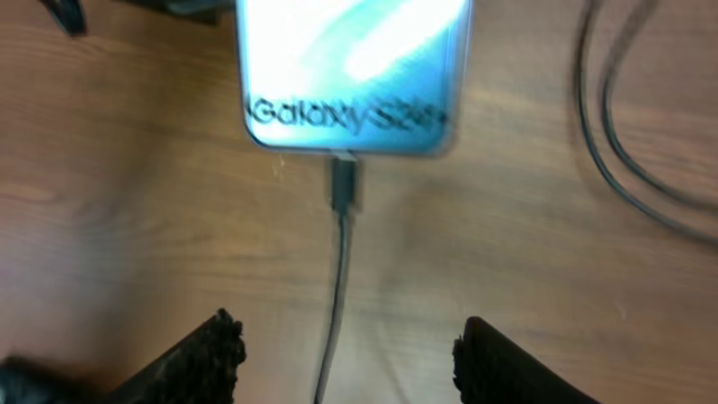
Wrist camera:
From the wrist camera view, how far is the phone from the fingertips in cm? Roughly is fine.
Answer: 8cm.
